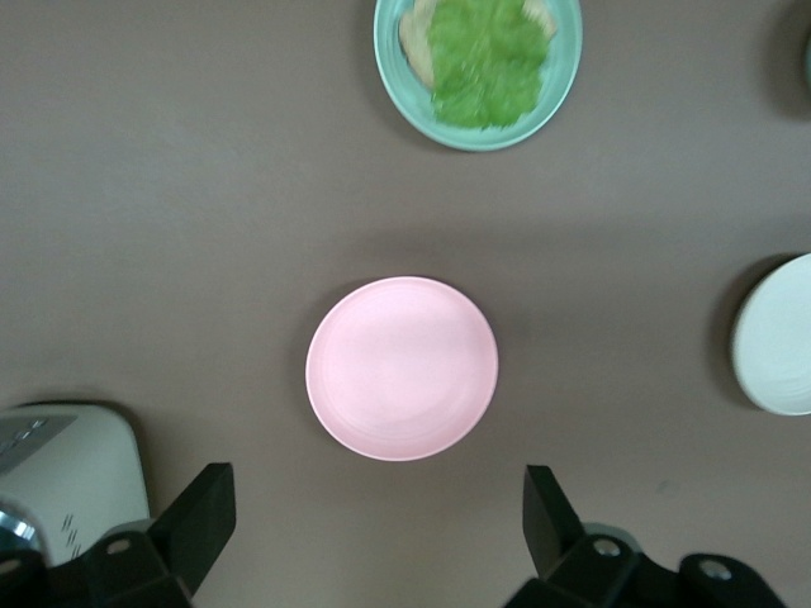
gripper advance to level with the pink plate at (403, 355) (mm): 363
